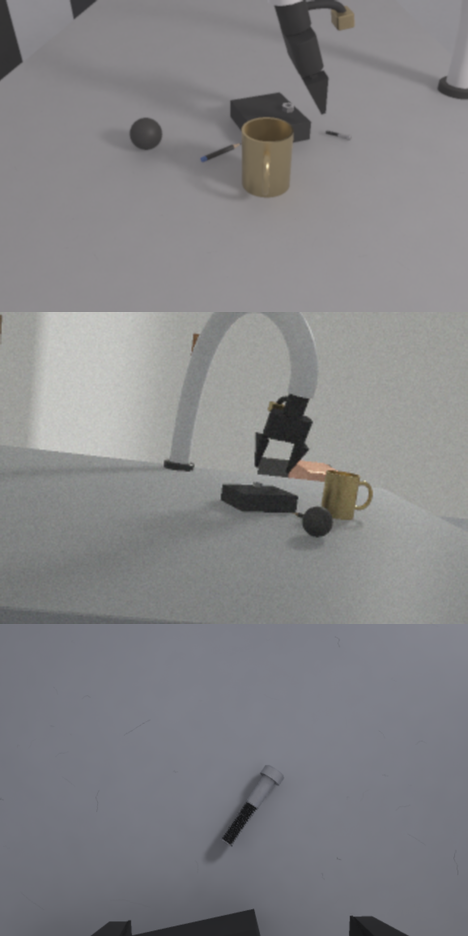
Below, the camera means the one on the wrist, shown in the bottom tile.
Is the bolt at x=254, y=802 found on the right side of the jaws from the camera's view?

yes

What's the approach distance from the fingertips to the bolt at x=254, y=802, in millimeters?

Roughly 74 mm ahead of the tips.

